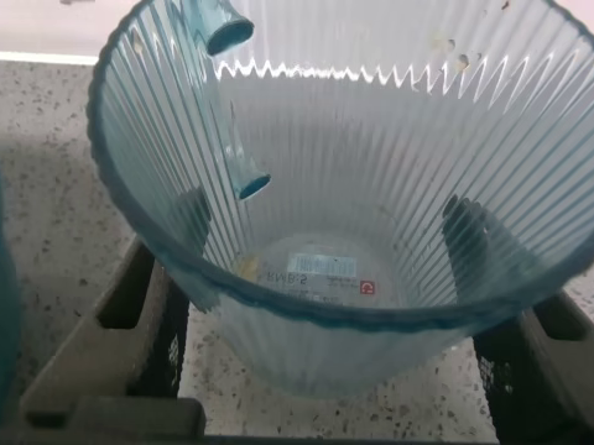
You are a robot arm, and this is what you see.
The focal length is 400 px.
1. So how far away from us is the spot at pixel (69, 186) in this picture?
19.9 cm
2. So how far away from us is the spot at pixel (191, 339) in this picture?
16.6 cm
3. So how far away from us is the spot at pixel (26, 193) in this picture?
19.5 cm
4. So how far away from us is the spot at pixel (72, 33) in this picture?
23.1 cm
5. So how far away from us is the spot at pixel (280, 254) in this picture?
17.4 cm
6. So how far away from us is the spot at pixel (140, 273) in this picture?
8.9 cm
